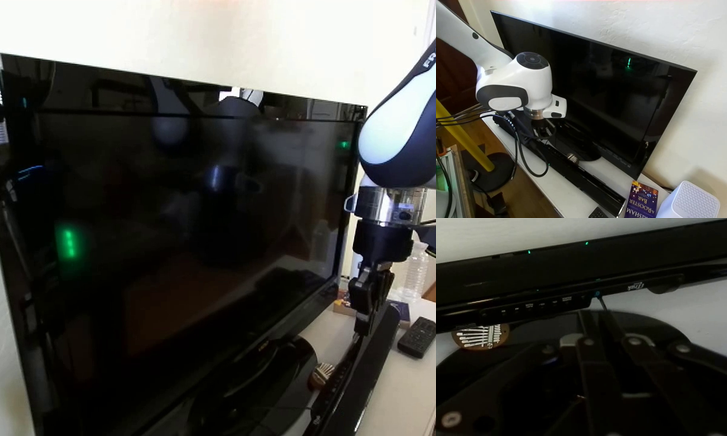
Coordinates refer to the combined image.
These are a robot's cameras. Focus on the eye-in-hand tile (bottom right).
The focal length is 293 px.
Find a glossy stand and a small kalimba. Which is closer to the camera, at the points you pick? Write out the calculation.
Glossy stand: at (646, 324), depth ≈ 40.9 cm
Small kalimba: at (482, 337), depth ≈ 34.9 cm
Comparison: 34.9 < 40.9
Closer: small kalimba
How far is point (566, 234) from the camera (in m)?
0.36
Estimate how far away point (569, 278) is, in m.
0.29
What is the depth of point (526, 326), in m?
0.38
